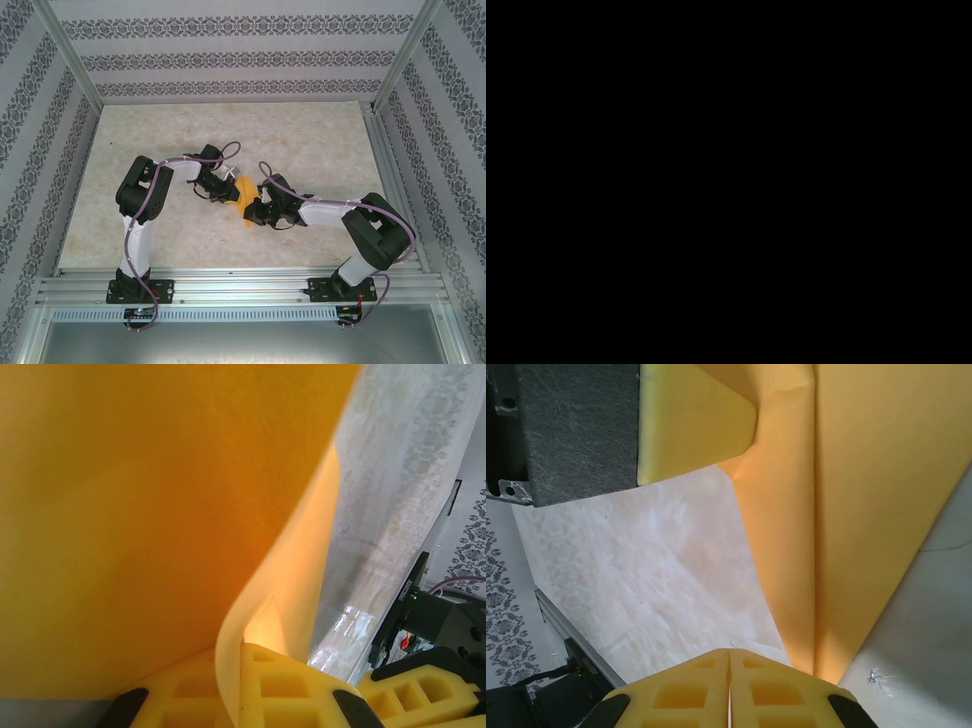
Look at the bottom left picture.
Which has the larger depth value, the paper near 152,516 or the point at 428,400?
the point at 428,400
For this photo, is the point at 243,571 or the point at 431,522 closer to the camera?
the point at 243,571
Is the point at 239,453 in excess of 4.4 inches from the lens?
no
